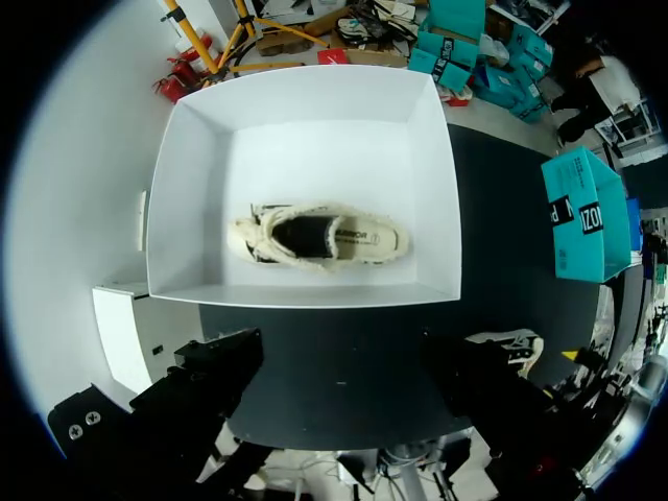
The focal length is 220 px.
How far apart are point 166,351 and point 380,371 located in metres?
1.133

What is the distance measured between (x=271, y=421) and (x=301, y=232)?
1.275 feet

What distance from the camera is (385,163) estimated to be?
0.341 meters

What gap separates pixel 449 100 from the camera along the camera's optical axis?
1.025 meters

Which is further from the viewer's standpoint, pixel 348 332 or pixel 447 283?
pixel 348 332

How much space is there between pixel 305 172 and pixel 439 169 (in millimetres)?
210

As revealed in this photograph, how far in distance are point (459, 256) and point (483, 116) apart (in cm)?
151.2

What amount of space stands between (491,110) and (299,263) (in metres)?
1.715

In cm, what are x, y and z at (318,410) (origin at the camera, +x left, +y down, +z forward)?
(4.1, 29.5, 34.6)

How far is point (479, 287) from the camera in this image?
0.345 meters

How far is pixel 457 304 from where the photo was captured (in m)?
0.345

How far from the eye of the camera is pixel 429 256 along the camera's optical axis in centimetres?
28.7

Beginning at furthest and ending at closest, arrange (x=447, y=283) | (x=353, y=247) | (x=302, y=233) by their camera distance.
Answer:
(x=353, y=247) → (x=302, y=233) → (x=447, y=283)

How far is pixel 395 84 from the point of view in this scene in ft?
0.774

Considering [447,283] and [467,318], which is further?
[467,318]

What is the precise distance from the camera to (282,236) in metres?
0.280

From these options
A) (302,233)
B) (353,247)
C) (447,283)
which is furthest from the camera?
(353,247)

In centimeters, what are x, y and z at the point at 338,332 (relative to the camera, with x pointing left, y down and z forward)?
(0.2, 12.4, 34.5)

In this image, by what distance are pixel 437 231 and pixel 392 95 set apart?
0.218 m

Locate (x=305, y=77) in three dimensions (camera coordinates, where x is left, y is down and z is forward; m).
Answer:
(0.048, -0.247, 0.228)

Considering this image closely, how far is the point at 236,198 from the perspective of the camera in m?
0.342

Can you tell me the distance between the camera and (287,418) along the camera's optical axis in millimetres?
347
